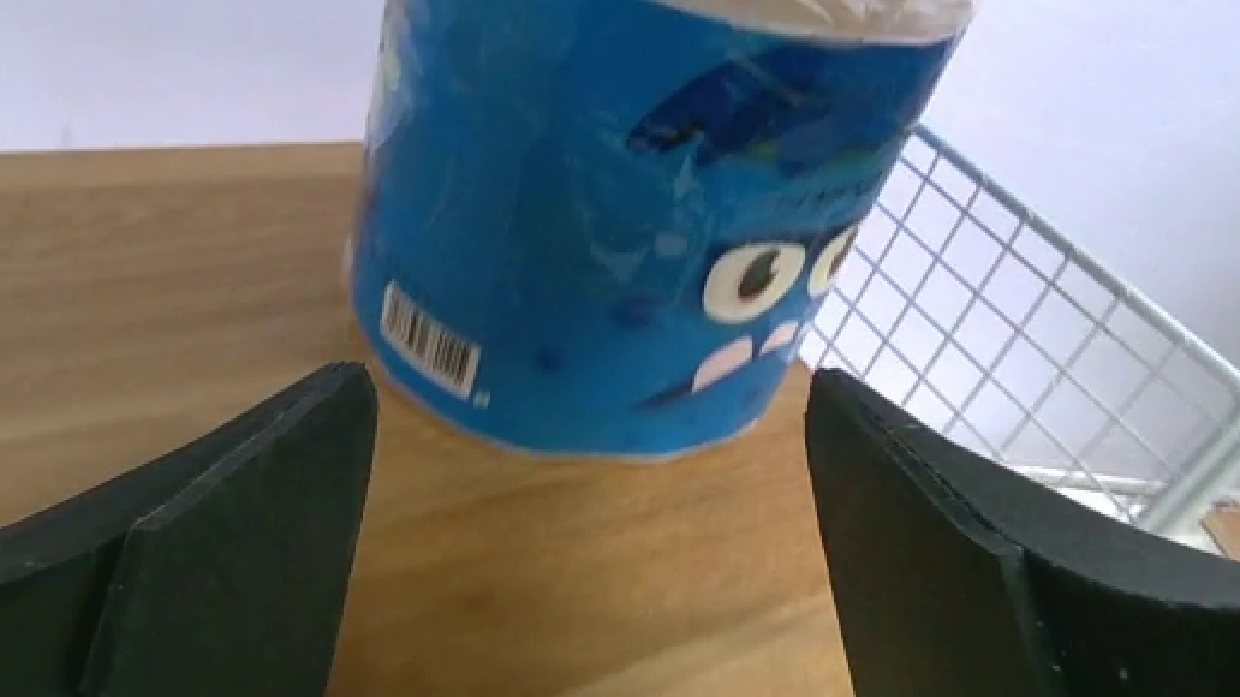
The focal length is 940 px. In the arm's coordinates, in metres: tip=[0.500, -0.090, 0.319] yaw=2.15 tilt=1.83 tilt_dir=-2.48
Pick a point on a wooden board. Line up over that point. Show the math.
Wooden board: pixel (580, 642)
Going straight down, the gripper lands at: (512, 556)
Offset right in the picture ≈ 0.014 m
Offset up in the picture ≈ -0.015 m
Picture right, in the arm's axes = (cos(yaw), sin(yaw)) = (cos(2.15), sin(2.15)) = (-0.547, 0.837)
Picture up, in the arm's axes = (-sin(yaw), cos(yaw)) = (-0.837, -0.547)
Move = offset right × picture right + offset up × picture up = 0.014 × (-0.547, 0.837) + (-0.015) × (-0.837, -0.547) = (0.005, 0.020) m
New position = tip + move = (0.500, -0.090) + (0.005, 0.020) = (0.505, -0.070) m
Distance to move = √(0.005² + 0.020²) = 0.021 m
Lined up already (within 0.02 m)? 0.021 ≥ 0.02, so no
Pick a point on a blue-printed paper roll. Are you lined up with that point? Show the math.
Blue-printed paper roll: pixel (662, 58)
Going straight down, the gripper lands at: (512, 556)
Offset right in the picture ≈ -0.002 m
Offset up in the picture ≈ 0.021 m
Picture right, in the arm's axes = (cos(yaw), sin(yaw)) = (cos(2.15), sin(2.15)) = (-0.547, 0.837)
Picture up, in the arm's axes = (-sin(yaw), cos(yaw)) = (-0.837, -0.547)
Move = offset right × picture right + offset up × picture up = -0.002 × (-0.547, 0.837) + 0.021 × (-0.837, -0.547) = (-0.016, -0.013) m
New position = tip + move = (0.500, -0.090) + (-0.016, -0.013) = (0.484, -0.103) m
Distance to move = √((-0.016)² + (-0.013)²) = 0.021 m
Lined up (within 0.02 m)? 0.021 ≥ 0.02, so no
